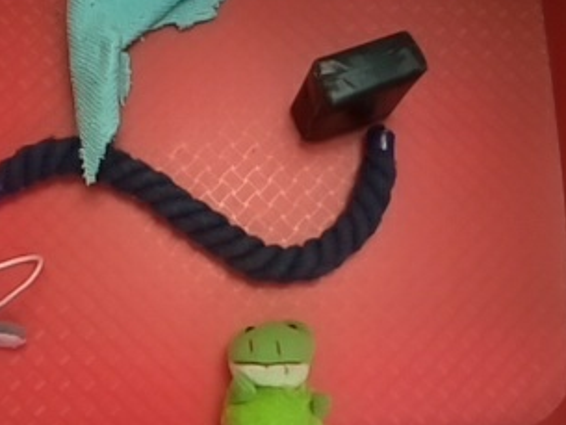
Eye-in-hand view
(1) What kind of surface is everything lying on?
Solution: A red, textured surface
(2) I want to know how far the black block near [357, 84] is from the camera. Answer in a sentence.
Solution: I'd estimate 28.9 centimeters.
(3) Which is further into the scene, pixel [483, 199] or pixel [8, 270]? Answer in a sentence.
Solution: That would be pixel [483, 199].
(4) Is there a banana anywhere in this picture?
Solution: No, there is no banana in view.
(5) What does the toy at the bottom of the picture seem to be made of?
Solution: It seems to be made of soft plush fabric.
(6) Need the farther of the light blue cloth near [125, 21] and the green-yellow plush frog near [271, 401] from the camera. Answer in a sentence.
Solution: The light blue cloth, it's more distant.
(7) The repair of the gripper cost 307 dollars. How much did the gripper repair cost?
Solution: The gripper repair cost 307 dollars.
